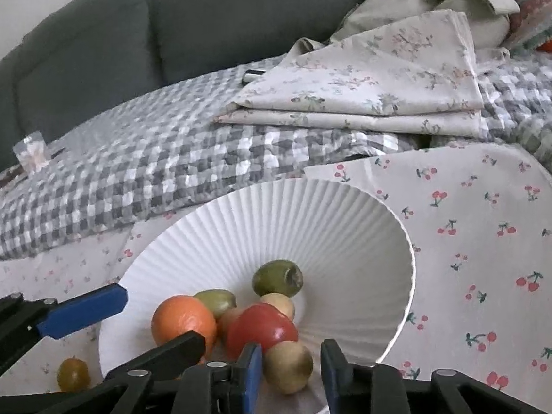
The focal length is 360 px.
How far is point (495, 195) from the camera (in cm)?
24.2
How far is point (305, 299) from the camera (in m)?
0.25
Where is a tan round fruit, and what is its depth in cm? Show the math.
Position in the image: (288, 366)
Edge pixels: (288, 395), (289, 341)
Size in the image = sqrt((289 - 288)^2 + (395 - 341)^2) = 54 px
True size ≈ 2.6 cm
Distance = focal length * true size / size in the image = 360 * 2.6 / 54 = 17.3 cm
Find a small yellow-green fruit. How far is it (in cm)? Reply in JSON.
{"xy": [73, 373], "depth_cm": 24.1}
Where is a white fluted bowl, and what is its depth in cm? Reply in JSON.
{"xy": [290, 218], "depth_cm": 28.6}
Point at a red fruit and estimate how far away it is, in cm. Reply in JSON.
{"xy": [263, 329], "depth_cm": 18.9}
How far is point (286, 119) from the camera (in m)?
0.37
